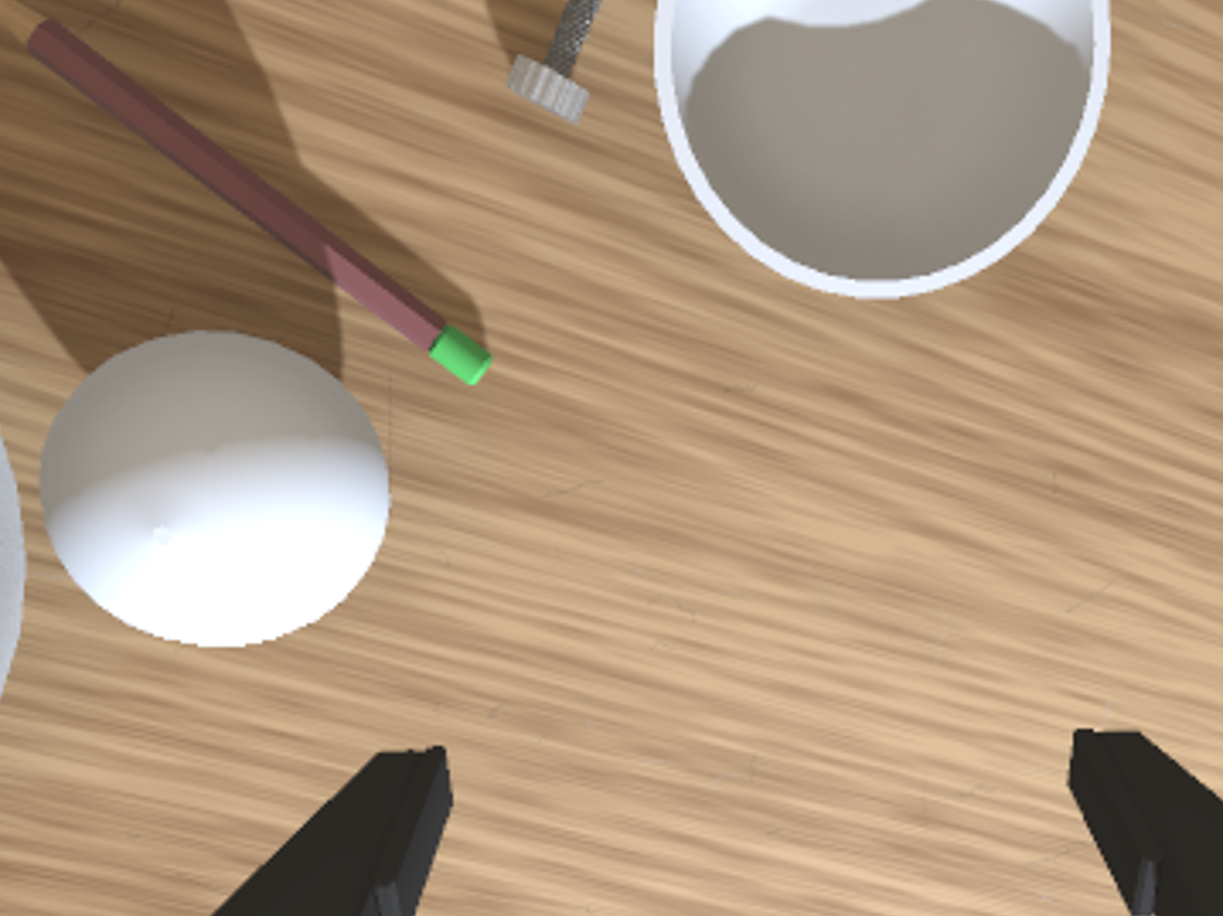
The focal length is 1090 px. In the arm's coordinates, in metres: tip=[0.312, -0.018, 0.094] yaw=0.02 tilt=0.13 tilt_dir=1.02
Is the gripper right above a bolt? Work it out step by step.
Bolt: pixel (563, 52)
Spot straight below the gripper: (697, 481)
Error right in the image ≈ -0.022 m
Error up in the image ≈ 0.084 m
Image right, in the arm's axes = (cos(yaw), sin(yaw)) = (cos(0.02), sin(0.02)) = (1.000, 0.020)
Image up, in the arm's axes = (-sin(yaw), cos(yaw)) = (-0.020, 1.000)
Move = error right × image right + error up × image up = -0.022 × (1.000, 0.020) + 0.084 × (-0.020, 1.000) = (-0.024, 0.084) m
Target = tip + move = (0.312, -0.018) + (-0.024, 0.084) = (0.288, 0.066) m
Length of the move = √((-0.024)² + 0.084²) = 0.087 m
Lined up (within 0.02 m)? 0.087 ≥ 0.02, so no
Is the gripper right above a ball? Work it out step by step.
Ball: pixel (212, 488)
Spot straight below the gripper: (697, 481)
Error right in the image ≈ -0.080 m
Error up in the image ≈ 0.017 m
Image right, in the arm's axes = (cos(yaw), sin(yaw)) = (cos(0.02), sin(0.02)) = (1.000, 0.020)
Image up, in the arm's axes = (-sin(yaw), cos(yaw)) = (-0.020, 1.000)
Move = error right × image right + error up × image up = -0.080 × (1.000, 0.020) + 0.017 × (-0.020, 1.000) = (-0.080, 0.015) m
Target = tip + move = (0.312, -0.018) + (-0.080, 0.015) = (0.232, -0.003) m
Length of the move = √((-0.080)² + 0.015²) = 0.081 m
Lined up (within 0.02 m)? 0.081 ≥ 0.02, so no
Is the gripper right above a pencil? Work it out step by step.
Pencil: pixel (229, 178)
Spot straight below the gripper: (697, 481)
Error right in the image ≈ -0.085 m
Error up in the image ≈ 0.064 m
Image right, in the arm's axes = (cos(yaw), sin(yaw)) = (cos(0.02), sin(0.02)) = (1.000, 0.020)
Image up, in the arm's axes = (-sin(yaw), cos(yaw)) = (-0.020, 1.000)
Move = error right × image right + error up × image up = -0.085 × (1.000, 0.020) + 0.064 × (-0.020, 1.000) = (-0.086, 0.062) m
Target = tip + move = (0.312, -0.018) + (-0.086, 0.062) = (0.226, 0.044) m
Length of the move = √((-0.086)² + 0.062²) = 0.106 m
Lined up (within 0.02 m)? 0.106 ≥ 0.02, so no
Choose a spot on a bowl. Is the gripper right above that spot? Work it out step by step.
Bowl: pixel (880, 42)
Spot straight below the gripper: (697, 481)
Error right in the image ≈ 0.038 m
Error up in the image ≈ 0.087 m
Image right, in the arm's axes = (cos(yaw), sin(yaw)) = (cos(0.02), sin(0.02)) = (1.000, 0.020)
Image up, in the arm's axes = (-sin(yaw), cos(yaw)) = (-0.020, 1.000)
Move = error right × image right + error up × image up = 0.038 × (1.000, 0.020) + 0.087 × (-0.020, 1.000) = (0.036, 0.088) m
Target = tip + move = (0.312, -0.018) + (0.036, 0.088) = (0.348, 0.070) m
Length of the move = √(0.036² + 0.088²) = 0.095 m
Lined up (within 0.02 m)? 0.095 ≥ 0.02, so no
